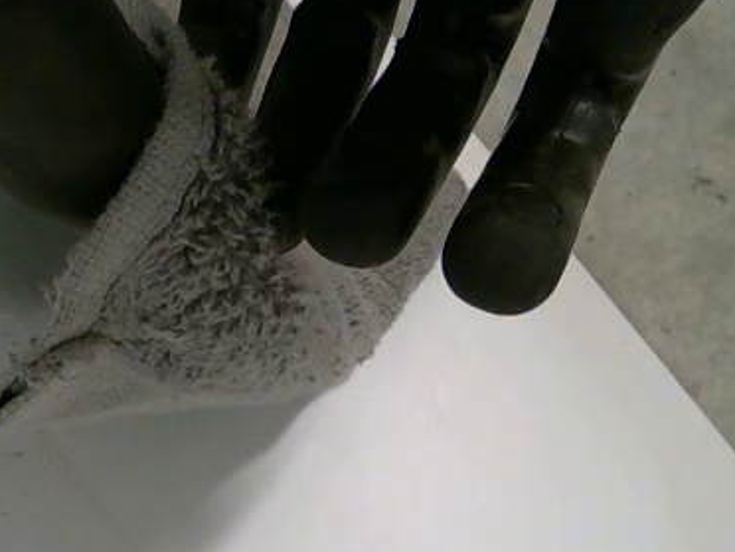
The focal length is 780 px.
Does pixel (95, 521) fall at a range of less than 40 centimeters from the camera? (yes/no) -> Yes
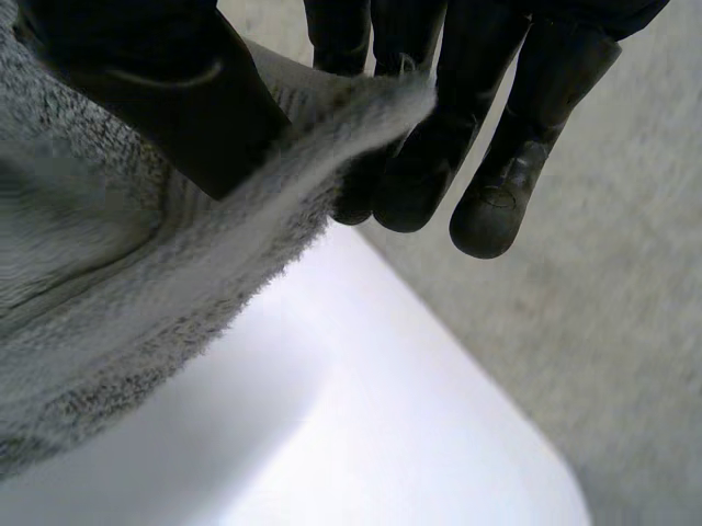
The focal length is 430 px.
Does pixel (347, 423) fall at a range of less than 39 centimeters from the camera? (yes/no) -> Yes
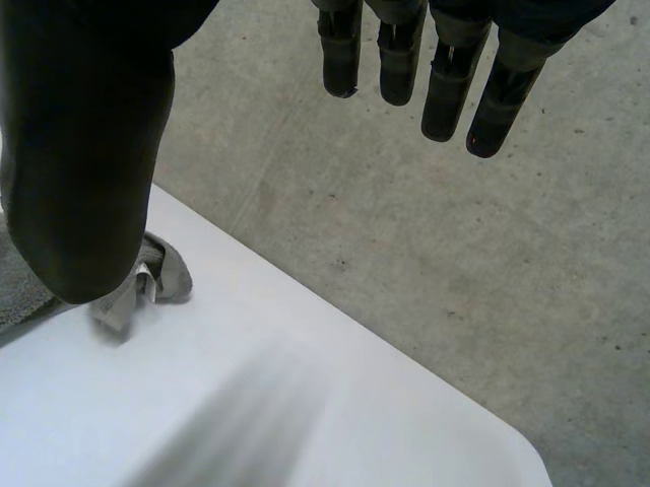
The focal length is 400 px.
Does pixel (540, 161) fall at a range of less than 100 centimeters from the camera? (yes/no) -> Yes
